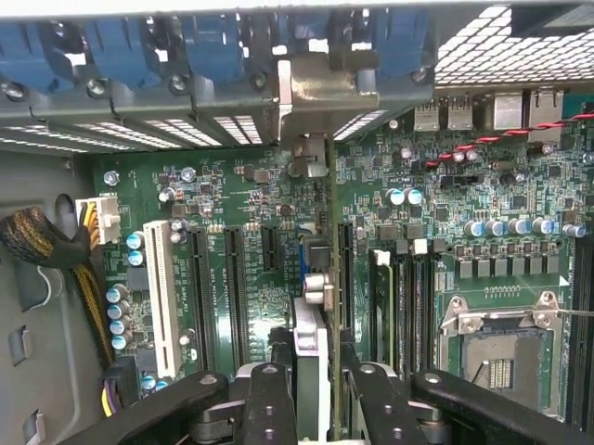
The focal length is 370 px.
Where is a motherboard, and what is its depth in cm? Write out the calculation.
Pixel: (457, 247)
Opposite edges: (105, 271), (574, 271)
Size in the image = 574 − 105 = 469 px
Real size ≈ 27.7 cm
Depth = focal length × real size / size in the image = 370 × 27.7 / 469 = 21.9 cm
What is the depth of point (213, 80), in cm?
8.5
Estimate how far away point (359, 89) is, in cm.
9.4
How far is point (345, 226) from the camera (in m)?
0.20
